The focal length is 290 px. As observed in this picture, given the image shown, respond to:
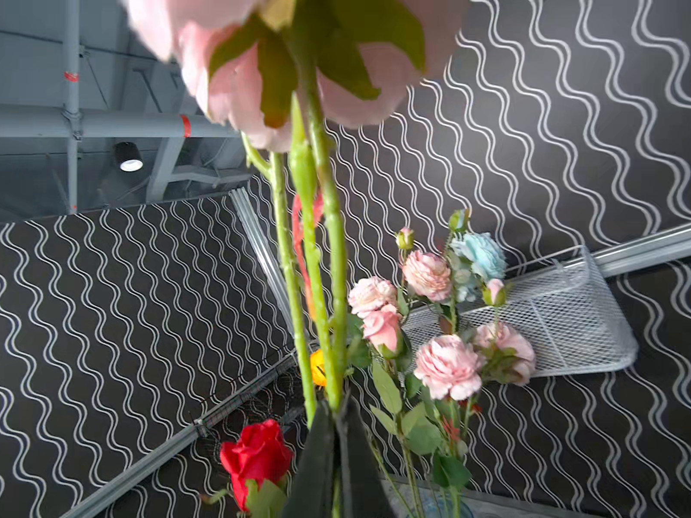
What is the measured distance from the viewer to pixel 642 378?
0.453 metres

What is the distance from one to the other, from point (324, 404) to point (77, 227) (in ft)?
2.741

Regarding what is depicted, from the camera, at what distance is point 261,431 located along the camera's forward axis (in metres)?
0.250

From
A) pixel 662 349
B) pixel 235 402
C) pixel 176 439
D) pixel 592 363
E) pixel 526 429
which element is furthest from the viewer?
pixel 235 402

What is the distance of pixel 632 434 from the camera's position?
478mm

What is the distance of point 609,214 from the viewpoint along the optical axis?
1.391 feet

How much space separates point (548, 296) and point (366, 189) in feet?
1.382

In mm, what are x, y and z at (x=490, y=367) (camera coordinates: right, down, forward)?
(179, 125, 369)

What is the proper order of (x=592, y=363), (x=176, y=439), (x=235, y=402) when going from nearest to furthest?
(x=592, y=363)
(x=176, y=439)
(x=235, y=402)

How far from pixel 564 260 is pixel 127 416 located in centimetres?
87.9

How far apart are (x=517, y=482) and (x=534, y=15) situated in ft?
2.593

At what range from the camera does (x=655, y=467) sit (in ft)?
1.542

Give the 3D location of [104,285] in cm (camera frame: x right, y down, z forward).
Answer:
(-55.5, 5.7, 65.2)

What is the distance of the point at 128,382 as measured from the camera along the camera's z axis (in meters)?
0.633

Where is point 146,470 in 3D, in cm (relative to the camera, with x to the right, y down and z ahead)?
(-41.2, 41.0, 59.6)

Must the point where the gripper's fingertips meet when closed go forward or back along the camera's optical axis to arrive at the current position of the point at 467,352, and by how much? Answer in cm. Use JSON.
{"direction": "forward", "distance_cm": 22.0}

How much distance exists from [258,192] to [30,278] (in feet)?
1.840

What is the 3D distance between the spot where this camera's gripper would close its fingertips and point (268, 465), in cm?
18.5

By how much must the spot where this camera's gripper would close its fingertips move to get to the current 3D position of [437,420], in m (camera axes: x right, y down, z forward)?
(0.108, 0.123, 0.242)

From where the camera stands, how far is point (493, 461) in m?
0.650

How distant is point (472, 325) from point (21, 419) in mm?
803

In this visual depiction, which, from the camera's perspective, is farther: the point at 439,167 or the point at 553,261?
the point at 439,167

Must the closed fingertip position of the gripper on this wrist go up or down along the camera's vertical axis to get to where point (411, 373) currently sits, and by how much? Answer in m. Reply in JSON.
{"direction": "down", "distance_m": 0.093}

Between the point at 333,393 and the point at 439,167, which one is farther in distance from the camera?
the point at 439,167

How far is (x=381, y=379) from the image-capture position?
392 mm

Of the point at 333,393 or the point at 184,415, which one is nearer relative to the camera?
the point at 333,393

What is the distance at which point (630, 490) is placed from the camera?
0.498 meters
